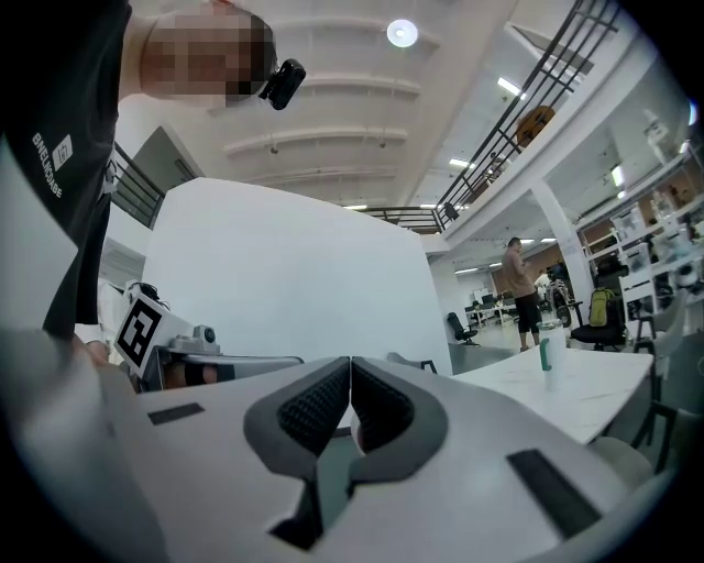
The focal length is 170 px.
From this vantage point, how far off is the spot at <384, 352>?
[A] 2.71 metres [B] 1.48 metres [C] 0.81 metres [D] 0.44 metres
B
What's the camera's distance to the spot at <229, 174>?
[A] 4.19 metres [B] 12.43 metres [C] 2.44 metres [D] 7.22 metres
A
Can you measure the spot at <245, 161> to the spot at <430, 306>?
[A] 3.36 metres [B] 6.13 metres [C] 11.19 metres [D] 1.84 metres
B
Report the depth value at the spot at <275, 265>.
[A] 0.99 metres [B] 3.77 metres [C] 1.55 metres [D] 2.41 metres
C
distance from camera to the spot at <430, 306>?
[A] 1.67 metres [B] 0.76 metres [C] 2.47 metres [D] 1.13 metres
A
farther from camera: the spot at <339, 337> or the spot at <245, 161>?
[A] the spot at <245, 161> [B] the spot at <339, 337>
A
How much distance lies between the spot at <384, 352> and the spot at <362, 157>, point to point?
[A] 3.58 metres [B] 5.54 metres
B
